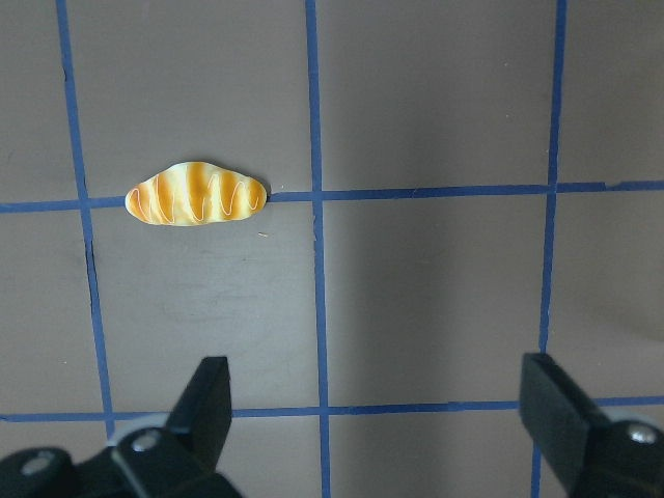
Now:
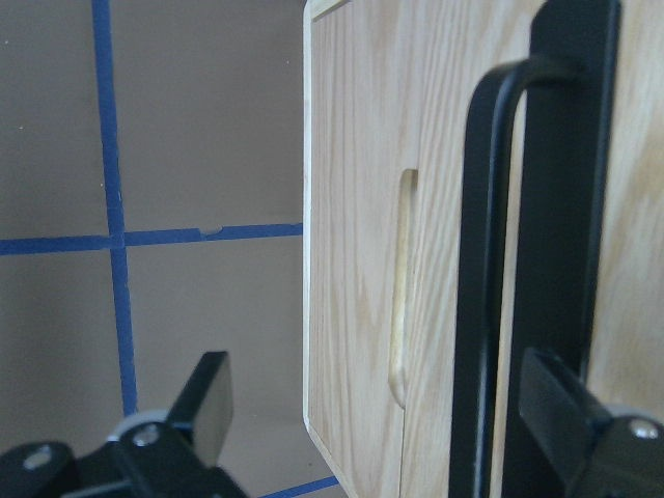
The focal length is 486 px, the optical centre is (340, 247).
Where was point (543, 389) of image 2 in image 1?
on the gripper
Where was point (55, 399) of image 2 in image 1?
[501, 292]
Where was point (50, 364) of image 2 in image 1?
[502, 268]
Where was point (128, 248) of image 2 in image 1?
[557, 194]
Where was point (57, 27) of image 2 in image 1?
[534, 53]
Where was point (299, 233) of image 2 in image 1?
out of view
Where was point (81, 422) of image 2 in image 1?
[514, 311]
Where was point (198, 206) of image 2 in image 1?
[606, 166]
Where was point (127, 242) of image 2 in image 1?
[557, 190]
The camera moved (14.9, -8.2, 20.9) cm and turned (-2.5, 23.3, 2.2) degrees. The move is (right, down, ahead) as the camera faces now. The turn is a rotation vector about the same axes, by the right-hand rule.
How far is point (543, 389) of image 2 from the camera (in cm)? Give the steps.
Same point in image 1: it moves with the camera, so can't triangulate
Estimated depth ~ 12.9 cm
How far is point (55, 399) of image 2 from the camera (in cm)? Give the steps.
Same point in image 1: (501, 292)
Lens distortion: small
With the camera's turn undone = (501, 292) rotated by (2.5, -23.3, -2.2) degrees = (299, 267)
Shift in x = 299 - 55 = 244 px
Pixels from centre = 299 - 340 = -41 px
Depth = (focal length * move right - pixels from centre * move ahead) / shift = (486 * 14.9 - (-41) * 20.9) / 244 = (7241.4 - (-856.9)) / 244 = 8098.3 / 244 = 33.2 cm
